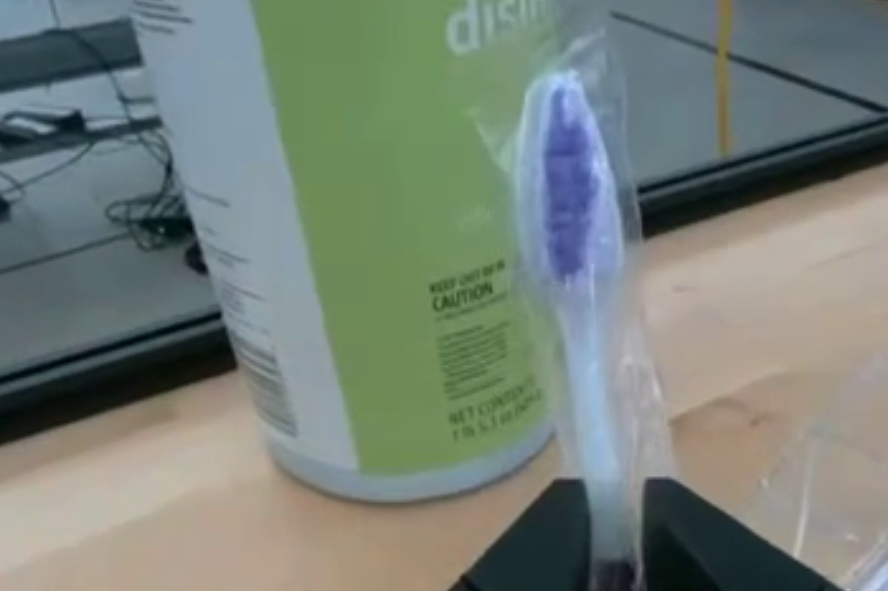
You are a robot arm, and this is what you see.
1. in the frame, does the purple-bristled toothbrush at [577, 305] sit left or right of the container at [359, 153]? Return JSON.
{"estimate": "right"}
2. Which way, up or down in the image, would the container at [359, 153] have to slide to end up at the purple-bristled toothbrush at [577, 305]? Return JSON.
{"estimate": "down"}
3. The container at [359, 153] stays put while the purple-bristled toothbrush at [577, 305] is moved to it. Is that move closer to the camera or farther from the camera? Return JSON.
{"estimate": "farther"}
